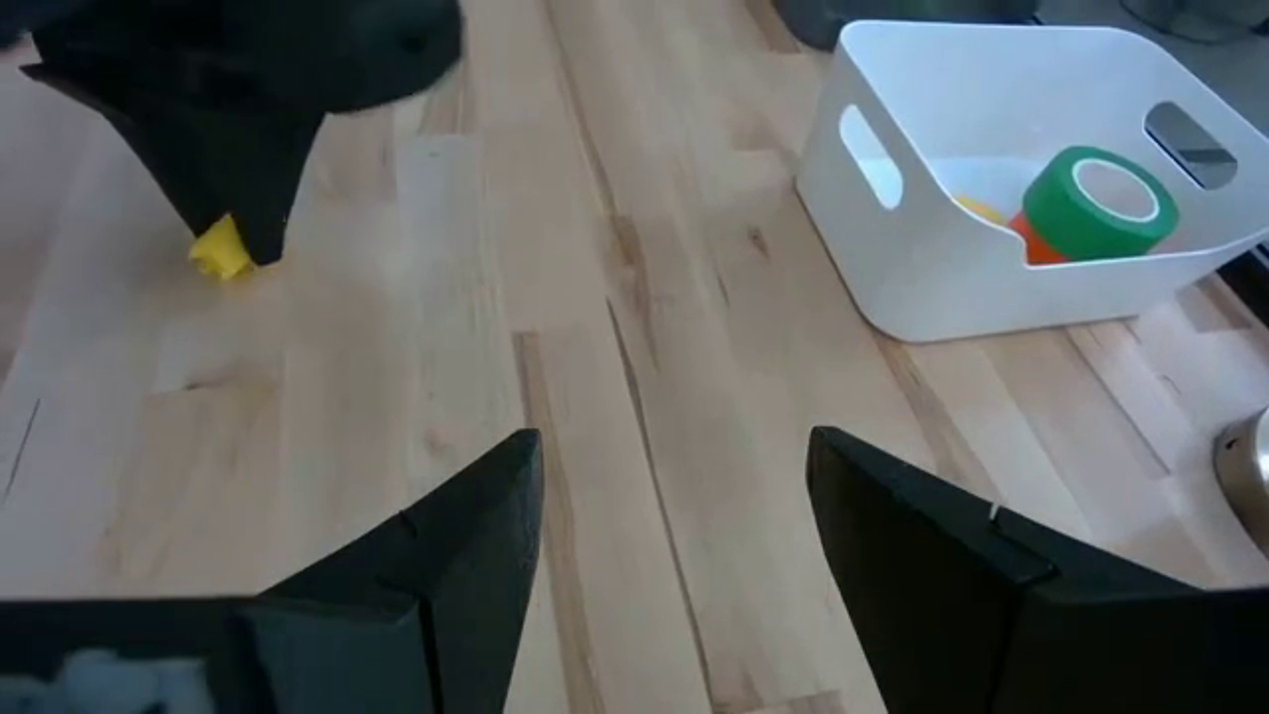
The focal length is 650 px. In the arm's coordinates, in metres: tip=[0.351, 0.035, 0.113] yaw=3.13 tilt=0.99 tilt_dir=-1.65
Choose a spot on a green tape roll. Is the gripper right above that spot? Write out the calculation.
Green tape roll: pixel (1099, 207)
Spot straight below the gripper: (623, 638)
Gap right in the picture ~ 0.217 m
Gap up in the picture ~ 0.182 m
Picture right, in the arm's axes = (cos(yaw), sin(yaw)) = (cos(3.13), sin(3.13)) = (-1.000, 0.012)
Picture up, in the arm's axes = (-sin(yaw), cos(yaw)) = (-0.012, -1.000)
Move = gap right * picture right + gap up * picture up = 0.217 * (-1.000, 0.012) + 0.182 * (-0.012, -1.000) = (-0.219, -0.179) m
Target = tip + move = (0.351, 0.035) + (-0.219, -0.179) = (0.132, -0.144) m
Distance to move = sqrt((-0.219)**2 + (-0.179)**2) = 0.283 m
Lined up (within 0.02 m)? 0.283 >= 0.02, so no
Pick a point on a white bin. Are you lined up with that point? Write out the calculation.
White bin: pixel (976, 98)
Spot straight below the gripper: (623, 638)
Gap right in the picture ~ 0.191 m
Gap up in the picture ~ 0.275 m
Picture right, in the arm's axes = (cos(yaw), sin(yaw)) = (cos(3.13), sin(3.13)) = (-1.000, 0.012)
Picture up, in the arm's axes = (-sin(yaw), cos(yaw)) = (-0.012, -1.000)
Move = gap right * picture right + gap up * picture up = 0.191 * (-1.000, 0.012) + 0.275 * (-0.012, -1.000) = (-0.194, -0.273) m
Target = tip + move = (0.351, 0.035) + (-0.194, -0.273) = (0.157, -0.238) m
Distance to move = sqrt((-0.194)**2 + (-0.273)**2) = 0.335 m
Lined up (within 0.02 m)? 0.335 >= 0.02, so no
